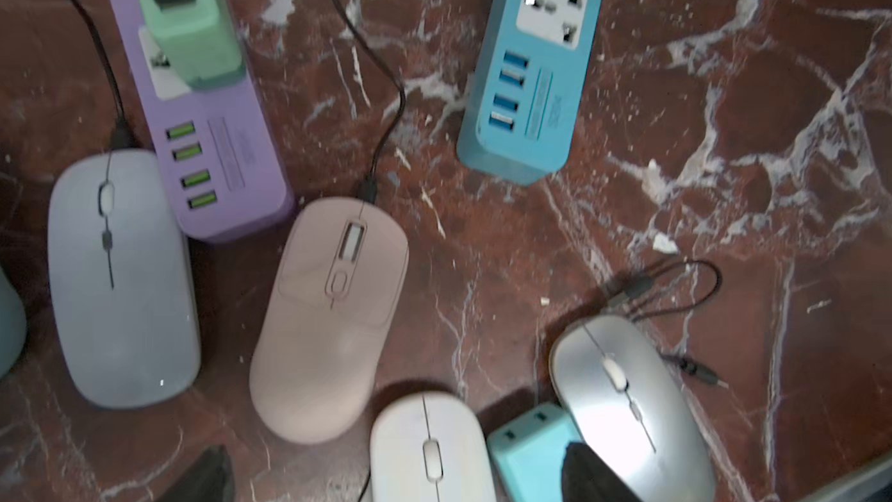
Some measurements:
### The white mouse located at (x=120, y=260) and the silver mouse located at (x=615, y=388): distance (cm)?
It's about 23.8 cm.

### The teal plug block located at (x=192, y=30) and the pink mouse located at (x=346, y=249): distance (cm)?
It's about 10.1 cm.

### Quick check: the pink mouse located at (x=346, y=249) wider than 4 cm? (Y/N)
Y.

